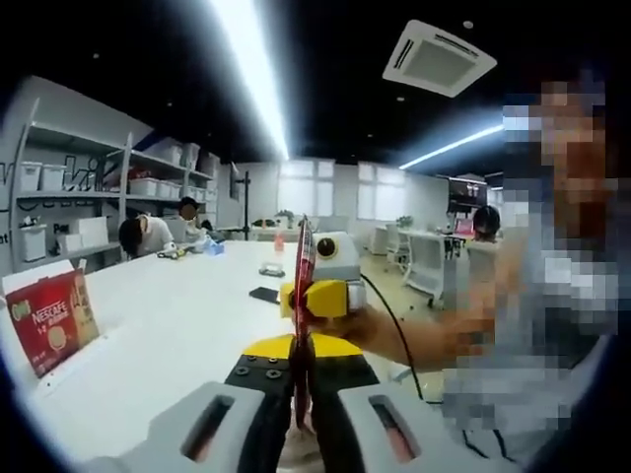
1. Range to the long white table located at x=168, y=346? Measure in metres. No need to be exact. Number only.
0.3
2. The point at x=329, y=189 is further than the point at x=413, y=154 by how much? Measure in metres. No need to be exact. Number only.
0.9
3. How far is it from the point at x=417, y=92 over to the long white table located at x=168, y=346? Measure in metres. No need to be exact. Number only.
3.0
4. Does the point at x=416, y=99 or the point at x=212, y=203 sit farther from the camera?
point at x=212, y=203
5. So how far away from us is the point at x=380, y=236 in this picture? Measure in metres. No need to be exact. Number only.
4.7
